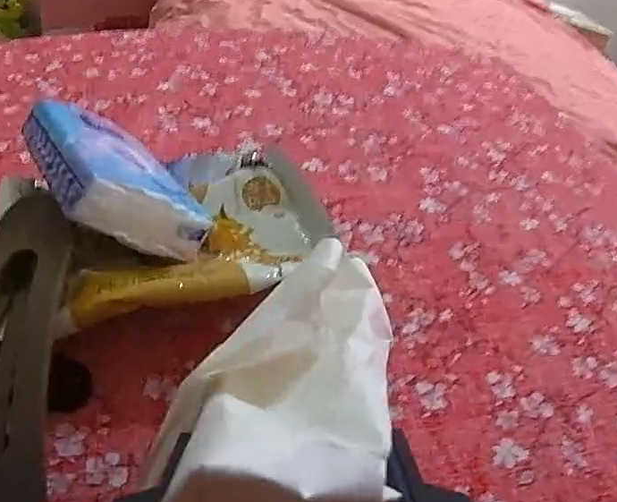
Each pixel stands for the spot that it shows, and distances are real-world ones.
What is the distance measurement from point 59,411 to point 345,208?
153mm

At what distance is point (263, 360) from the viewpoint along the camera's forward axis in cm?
10.9

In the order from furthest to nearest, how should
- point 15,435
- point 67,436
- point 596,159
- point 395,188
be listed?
point 596,159 > point 395,188 > point 67,436 > point 15,435

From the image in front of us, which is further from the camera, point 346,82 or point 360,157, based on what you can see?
point 346,82

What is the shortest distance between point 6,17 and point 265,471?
221.6 centimetres

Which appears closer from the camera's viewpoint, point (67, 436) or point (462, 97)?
point (67, 436)

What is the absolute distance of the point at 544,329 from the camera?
21.3 cm

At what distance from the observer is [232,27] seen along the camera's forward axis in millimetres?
1161

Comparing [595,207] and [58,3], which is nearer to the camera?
[595,207]

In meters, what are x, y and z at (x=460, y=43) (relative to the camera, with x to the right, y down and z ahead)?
(0.396, -0.553, 1.339)

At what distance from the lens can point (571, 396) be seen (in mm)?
187

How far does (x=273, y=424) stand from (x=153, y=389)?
3.31 inches

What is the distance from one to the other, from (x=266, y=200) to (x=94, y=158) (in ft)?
0.26

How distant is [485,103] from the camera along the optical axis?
38.2 centimetres

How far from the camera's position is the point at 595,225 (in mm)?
284

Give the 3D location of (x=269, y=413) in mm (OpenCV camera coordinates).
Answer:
(-7, 29, 96)

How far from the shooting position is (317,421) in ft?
0.31

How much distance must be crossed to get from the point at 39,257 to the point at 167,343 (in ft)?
0.17

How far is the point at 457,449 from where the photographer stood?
0.537ft

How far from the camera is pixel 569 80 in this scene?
1294 mm

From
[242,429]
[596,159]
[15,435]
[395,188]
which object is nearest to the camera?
[242,429]

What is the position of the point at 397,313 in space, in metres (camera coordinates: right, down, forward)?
(0.034, 0.023, 0.206)

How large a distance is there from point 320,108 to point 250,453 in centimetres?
27.1
